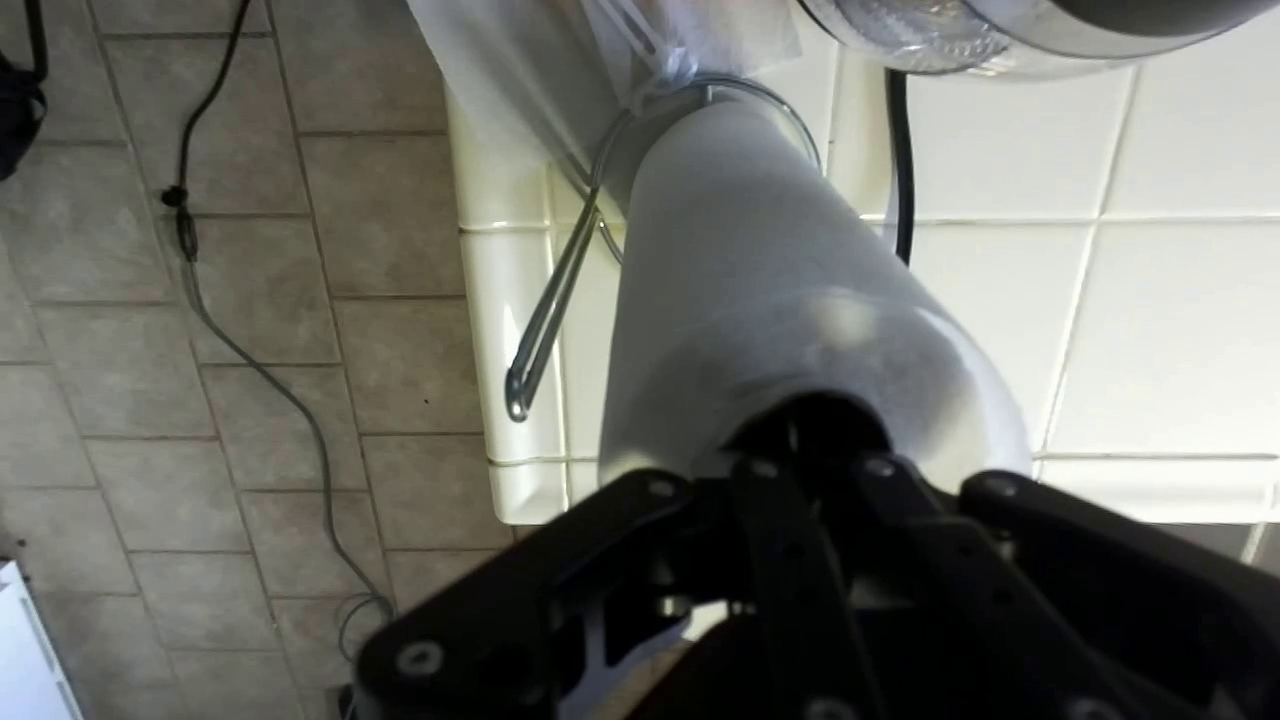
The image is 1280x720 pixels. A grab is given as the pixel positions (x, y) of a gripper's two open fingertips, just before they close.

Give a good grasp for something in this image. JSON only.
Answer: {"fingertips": [[499, 319], [576, 357]]}

